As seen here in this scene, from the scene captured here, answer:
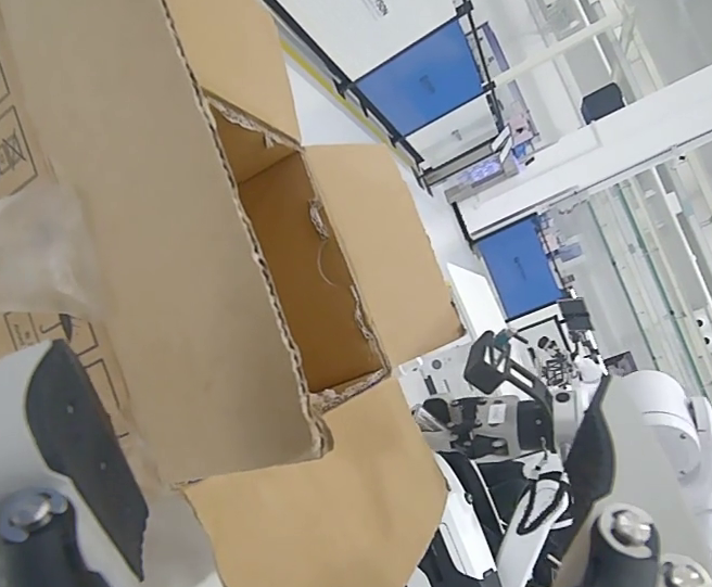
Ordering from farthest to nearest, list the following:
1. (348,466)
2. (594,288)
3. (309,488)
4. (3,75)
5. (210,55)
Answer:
(594,288), (210,55), (348,466), (309,488), (3,75)

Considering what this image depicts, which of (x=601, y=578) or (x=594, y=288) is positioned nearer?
(x=601, y=578)

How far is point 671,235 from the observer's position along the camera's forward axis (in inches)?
258.73

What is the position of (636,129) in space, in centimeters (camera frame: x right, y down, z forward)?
(288.4, -168.5, 555.1)

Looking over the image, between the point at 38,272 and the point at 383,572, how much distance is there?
9.69 inches

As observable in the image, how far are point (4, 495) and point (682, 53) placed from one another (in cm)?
717.8

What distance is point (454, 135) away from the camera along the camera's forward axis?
5.616 m

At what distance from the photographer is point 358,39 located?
3.783 m

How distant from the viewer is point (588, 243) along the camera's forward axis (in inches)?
269.74

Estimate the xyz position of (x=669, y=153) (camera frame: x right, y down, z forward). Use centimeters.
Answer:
(321.7, -143.9, 551.3)

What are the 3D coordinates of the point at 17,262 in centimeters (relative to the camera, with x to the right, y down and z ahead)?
(-12.1, -1.2, 18.1)

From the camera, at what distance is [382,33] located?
381.3 centimetres

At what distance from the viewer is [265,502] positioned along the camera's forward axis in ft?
0.772

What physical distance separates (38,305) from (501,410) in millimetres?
484

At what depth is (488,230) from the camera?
6.542 meters

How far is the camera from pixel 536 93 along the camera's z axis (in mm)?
6342

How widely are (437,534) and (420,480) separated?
1.545 m

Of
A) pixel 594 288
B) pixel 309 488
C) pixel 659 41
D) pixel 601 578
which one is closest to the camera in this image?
pixel 601 578

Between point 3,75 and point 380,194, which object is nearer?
point 3,75

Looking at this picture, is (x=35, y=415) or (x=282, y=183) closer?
(x=35, y=415)

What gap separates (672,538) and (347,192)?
44.2 centimetres

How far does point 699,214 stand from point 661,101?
5.791ft

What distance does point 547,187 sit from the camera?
6.041m
